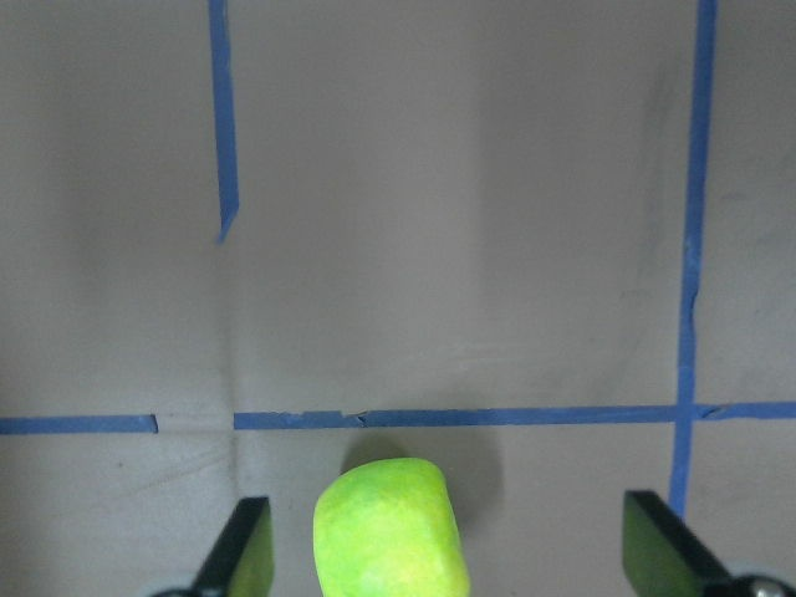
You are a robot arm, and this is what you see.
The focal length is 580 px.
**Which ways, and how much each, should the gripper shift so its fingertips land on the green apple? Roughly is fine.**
2 centimetres to the left, then 6 centimetres down, then 10 centimetres forward

